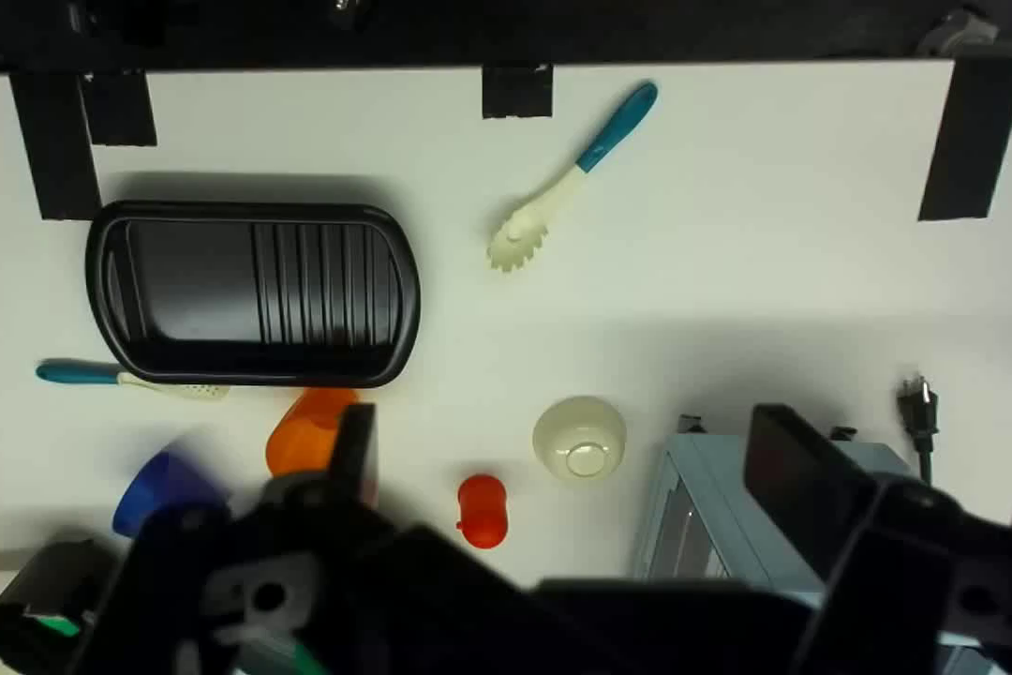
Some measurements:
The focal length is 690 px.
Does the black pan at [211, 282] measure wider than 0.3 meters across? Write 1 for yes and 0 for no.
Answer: 0
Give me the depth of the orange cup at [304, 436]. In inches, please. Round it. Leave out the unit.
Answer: 21
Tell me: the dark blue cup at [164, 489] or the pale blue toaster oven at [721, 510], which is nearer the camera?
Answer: pale blue toaster oven
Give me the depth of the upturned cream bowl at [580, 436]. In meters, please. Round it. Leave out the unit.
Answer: 0.58
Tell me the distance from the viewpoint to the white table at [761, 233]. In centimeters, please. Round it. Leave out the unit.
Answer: 53
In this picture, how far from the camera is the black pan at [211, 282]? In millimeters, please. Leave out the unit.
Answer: 554
